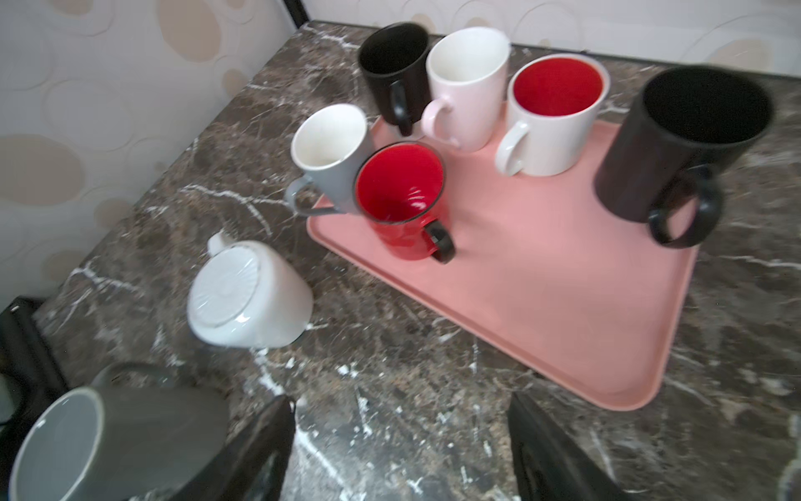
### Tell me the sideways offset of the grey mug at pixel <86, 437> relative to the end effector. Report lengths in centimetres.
Best guess: 22.3 centimetres to the left.

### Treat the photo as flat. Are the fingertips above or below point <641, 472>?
The fingertips appear above point <641, 472> in the photo.

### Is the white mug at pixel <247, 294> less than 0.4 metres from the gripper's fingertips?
Yes.

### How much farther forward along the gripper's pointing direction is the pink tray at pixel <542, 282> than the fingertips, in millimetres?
169 millimetres in the pointing direction.

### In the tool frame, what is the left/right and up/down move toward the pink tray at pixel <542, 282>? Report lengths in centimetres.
Go 13.8 centimetres to the right and 6.1 centimetres down.

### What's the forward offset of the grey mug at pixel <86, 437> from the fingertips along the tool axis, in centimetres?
About 5.7 centimetres, forward only.

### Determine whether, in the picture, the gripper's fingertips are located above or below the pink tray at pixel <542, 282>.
In the picture, the gripper's fingertips are below the pink tray at pixel <542, 282>.

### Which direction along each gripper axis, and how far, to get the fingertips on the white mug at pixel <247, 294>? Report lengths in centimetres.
The hand-frame displacement from the fingertips to the white mug at pixel <247, 294> is 13.4 centimetres to the left, 5.5 centimetres down and 13.8 centimetres forward.

